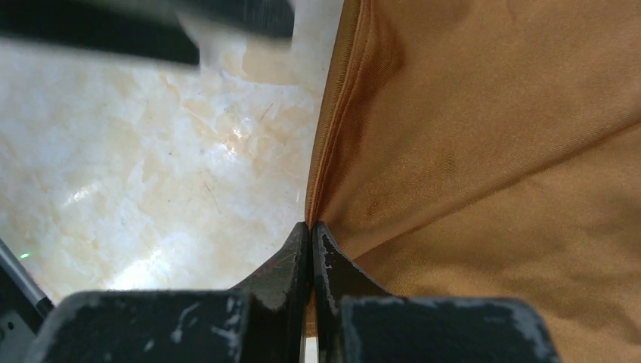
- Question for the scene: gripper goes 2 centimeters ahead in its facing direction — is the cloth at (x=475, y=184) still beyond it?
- No
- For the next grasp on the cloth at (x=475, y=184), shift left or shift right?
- Right
